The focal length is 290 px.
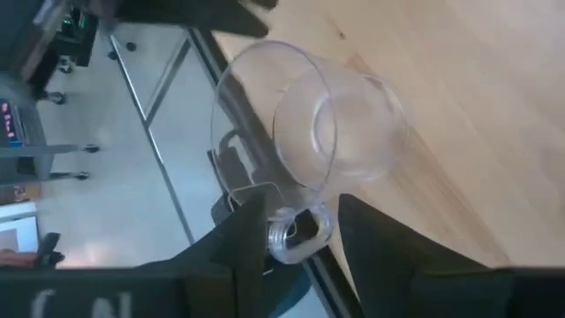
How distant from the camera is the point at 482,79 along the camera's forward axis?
0.138 m

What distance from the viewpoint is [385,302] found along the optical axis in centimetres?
7.2

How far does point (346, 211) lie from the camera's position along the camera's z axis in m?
0.097

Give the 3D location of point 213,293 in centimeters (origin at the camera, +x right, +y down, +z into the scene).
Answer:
(-0.9, 1.8, 3.9)

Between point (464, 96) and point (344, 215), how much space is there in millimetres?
98

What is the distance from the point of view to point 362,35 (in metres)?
0.177

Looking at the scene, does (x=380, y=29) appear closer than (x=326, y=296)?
Yes

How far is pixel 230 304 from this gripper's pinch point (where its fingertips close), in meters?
0.064

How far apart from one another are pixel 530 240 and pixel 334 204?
0.358 feet

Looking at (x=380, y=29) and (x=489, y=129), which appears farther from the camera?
(x=380, y=29)

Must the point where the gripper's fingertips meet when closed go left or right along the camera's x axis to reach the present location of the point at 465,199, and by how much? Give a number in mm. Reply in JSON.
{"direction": "right", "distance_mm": 85}

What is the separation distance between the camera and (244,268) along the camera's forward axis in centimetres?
6.0

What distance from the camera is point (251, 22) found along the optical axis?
162 millimetres

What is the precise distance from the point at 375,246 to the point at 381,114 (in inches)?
4.59

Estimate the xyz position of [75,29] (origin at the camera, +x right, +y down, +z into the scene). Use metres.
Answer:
(-0.347, -0.218, 0.477)

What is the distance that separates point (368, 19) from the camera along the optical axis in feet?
0.568

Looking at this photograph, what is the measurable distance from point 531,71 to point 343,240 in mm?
114

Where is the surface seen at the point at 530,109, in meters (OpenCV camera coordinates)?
(0.111, -0.022, 0.128)

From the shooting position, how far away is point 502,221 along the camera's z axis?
139 mm

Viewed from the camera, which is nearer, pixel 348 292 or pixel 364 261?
pixel 364 261

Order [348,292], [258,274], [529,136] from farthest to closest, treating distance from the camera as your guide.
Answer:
[348,292] > [529,136] > [258,274]

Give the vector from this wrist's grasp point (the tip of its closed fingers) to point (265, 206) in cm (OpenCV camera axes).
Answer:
(-1.6, -0.4, -1.7)

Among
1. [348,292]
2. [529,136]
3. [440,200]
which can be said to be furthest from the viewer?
[348,292]

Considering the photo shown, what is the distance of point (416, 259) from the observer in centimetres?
6.1

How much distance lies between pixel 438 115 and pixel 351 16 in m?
0.082

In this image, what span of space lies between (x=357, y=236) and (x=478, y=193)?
9.5cm

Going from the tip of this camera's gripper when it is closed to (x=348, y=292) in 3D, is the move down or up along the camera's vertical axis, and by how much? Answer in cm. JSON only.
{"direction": "down", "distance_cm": 7.6}
